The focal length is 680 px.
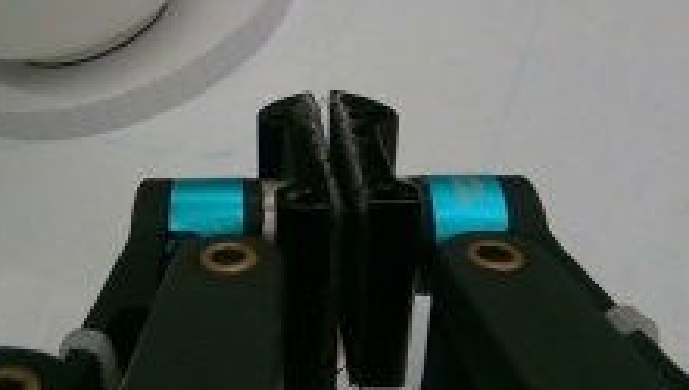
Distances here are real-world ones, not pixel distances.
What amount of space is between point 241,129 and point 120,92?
0.161ft

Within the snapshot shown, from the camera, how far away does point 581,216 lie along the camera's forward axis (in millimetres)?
197

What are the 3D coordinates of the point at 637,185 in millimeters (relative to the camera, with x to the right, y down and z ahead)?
(82, -3, 201)

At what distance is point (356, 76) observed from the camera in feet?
0.828

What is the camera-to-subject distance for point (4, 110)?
25.1cm

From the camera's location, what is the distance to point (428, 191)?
95mm

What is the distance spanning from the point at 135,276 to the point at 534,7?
0.726 feet

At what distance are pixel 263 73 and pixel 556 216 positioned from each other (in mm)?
123

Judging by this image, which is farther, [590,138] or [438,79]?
[438,79]

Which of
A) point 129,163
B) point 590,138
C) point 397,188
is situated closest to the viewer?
point 397,188

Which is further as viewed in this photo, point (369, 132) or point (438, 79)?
point (438, 79)

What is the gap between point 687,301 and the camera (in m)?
0.176

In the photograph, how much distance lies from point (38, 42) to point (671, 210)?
0.211 meters

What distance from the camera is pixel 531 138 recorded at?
219mm

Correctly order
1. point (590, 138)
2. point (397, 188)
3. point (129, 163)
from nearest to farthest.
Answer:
point (397, 188), point (590, 138), point (129, 163)

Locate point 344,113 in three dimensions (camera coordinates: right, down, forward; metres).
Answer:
(0.000, -0.014, 0.116)

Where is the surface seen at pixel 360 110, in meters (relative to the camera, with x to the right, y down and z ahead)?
(0.002, -0.015, 0.118)

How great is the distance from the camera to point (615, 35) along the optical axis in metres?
0.247

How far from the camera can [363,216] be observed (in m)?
0.089

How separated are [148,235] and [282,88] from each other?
6.76 inches

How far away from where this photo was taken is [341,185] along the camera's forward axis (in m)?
0.100

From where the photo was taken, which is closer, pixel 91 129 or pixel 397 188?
pixel 397 188

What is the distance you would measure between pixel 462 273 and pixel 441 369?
0.050 feet
